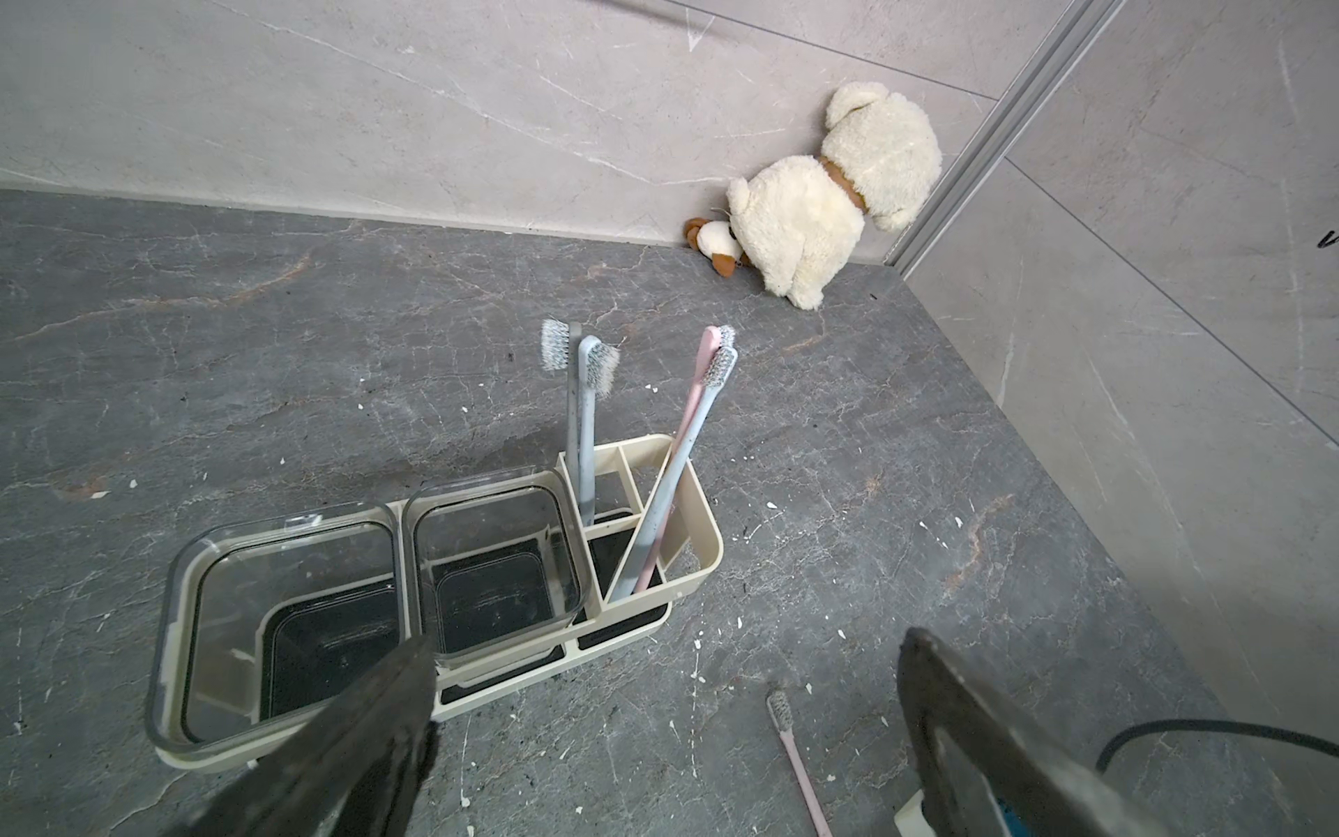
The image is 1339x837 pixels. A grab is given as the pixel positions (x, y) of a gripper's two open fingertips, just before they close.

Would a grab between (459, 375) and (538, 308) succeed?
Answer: No

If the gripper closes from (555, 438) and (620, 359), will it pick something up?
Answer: Yes

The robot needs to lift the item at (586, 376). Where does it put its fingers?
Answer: [[559, 426], [620, 370]]

